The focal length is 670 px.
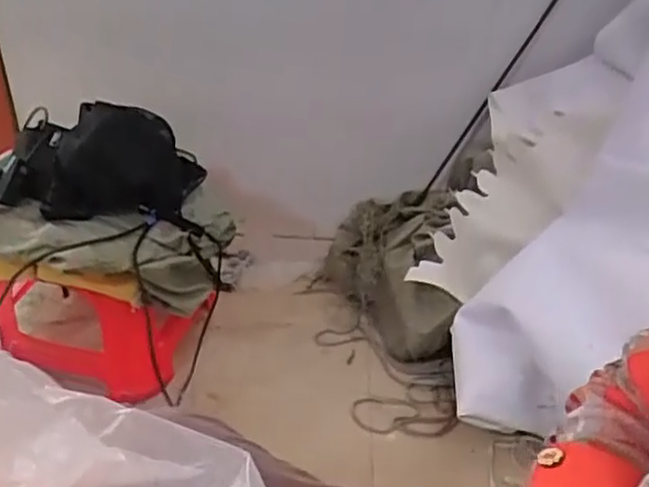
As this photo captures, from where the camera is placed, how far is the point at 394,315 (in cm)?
122.0

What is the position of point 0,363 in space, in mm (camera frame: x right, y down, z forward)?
(-176, 65, 356)

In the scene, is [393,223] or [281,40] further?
[393,223]

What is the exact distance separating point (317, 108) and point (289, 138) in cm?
12.3

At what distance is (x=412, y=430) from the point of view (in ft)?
3.512

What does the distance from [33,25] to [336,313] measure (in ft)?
2.370

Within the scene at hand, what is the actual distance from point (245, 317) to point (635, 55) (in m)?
0.874

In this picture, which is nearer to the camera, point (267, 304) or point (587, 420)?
point (587, 420)

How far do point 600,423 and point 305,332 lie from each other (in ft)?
3.004

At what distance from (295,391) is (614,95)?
0.802 m

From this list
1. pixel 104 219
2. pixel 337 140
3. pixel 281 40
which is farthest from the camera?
pixel 337 140

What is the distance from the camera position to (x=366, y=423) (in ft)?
3.511

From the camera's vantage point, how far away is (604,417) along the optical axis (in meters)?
0.353

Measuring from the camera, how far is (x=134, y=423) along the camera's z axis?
1.153ft

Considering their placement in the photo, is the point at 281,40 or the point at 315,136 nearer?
the point at 281,40

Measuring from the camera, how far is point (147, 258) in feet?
2.989

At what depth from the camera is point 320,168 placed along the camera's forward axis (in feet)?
4.692

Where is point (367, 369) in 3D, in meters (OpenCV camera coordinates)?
(0.076, 0.223, 1.184)

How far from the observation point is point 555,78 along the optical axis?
4.307 feet

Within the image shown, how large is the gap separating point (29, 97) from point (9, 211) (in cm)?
40.5

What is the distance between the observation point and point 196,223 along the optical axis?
3.252ft

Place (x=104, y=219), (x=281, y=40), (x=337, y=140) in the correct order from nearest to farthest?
(x=281, y=40) < (x=104, y=219) < (x=337, y=140)

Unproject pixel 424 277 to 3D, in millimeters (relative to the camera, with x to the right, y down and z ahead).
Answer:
(165, 56, 1107)
